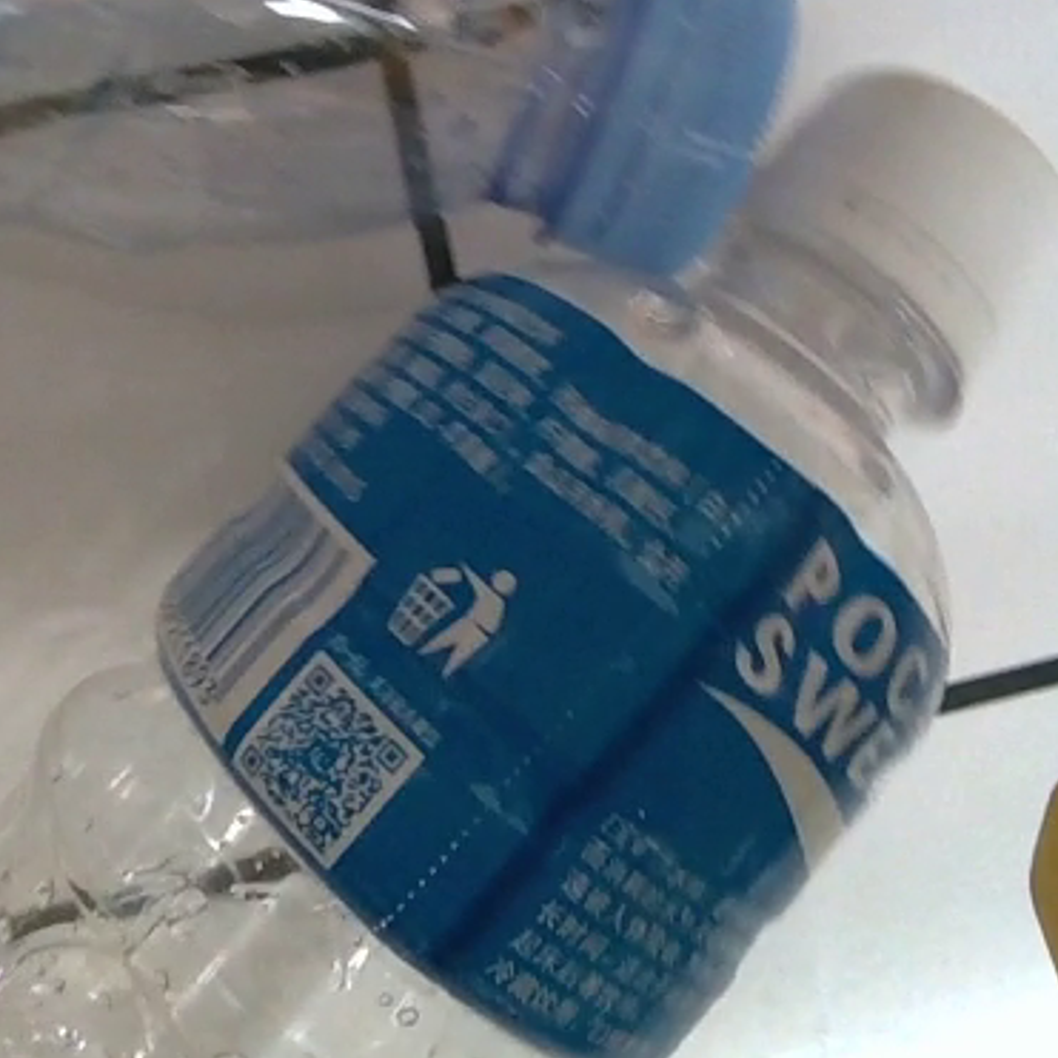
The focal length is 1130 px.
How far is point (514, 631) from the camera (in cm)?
8.8
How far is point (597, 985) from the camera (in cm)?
8.8
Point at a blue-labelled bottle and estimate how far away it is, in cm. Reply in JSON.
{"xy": [509, 714], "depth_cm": 8.5}
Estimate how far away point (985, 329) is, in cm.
15.1
